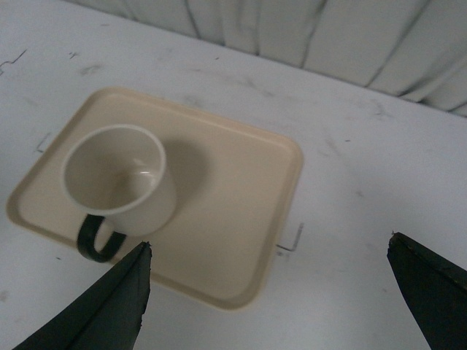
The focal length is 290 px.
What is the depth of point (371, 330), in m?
0.284
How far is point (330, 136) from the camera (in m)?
0.387
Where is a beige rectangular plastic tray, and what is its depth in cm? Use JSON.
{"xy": [236, 170], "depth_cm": 36.0}
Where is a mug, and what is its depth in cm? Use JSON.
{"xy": [115, 176], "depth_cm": 33.8}
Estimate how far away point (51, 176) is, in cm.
35.3
